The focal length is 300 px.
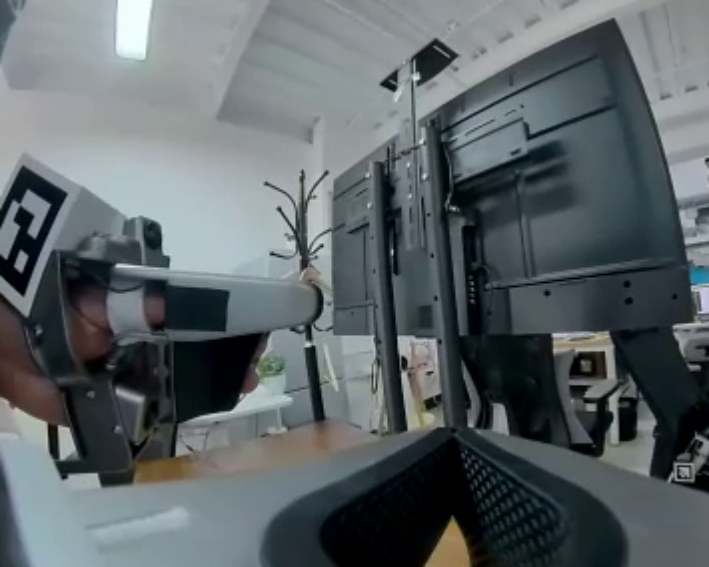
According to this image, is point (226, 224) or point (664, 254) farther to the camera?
point (226, 224)

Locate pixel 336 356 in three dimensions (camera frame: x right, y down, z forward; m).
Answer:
(-0.133, 0.490, 2.069)

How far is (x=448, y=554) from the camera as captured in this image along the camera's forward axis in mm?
296

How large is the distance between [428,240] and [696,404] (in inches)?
43.18

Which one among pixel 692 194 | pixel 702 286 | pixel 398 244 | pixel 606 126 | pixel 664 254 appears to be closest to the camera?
pixel 664 254

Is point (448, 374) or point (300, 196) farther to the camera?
point (300, 196)

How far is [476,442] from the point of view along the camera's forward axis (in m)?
0.090

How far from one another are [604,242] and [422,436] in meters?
0.525

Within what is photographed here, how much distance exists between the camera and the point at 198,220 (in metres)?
2.351

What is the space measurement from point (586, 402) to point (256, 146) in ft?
9.925

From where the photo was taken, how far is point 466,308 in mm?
640

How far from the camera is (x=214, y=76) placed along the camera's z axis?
2.171 m

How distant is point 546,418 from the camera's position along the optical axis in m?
0.869

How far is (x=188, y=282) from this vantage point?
140 millimetres

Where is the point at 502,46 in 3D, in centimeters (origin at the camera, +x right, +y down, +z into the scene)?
(91.3, -173.0, 164.6)

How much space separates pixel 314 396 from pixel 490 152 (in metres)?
1.112

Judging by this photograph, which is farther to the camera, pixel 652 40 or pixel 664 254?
pixel 652 40

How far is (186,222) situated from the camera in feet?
7.582

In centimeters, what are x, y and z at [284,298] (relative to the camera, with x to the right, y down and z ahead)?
(-3.5, 0.7, 15.9)

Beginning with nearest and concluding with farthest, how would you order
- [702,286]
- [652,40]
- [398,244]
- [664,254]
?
[664,254], [398,244], [652,40], [702,286]

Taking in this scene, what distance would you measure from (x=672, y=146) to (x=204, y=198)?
4324 millimetres

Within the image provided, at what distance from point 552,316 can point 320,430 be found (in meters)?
0.758

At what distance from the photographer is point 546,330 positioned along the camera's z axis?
1.547 ft
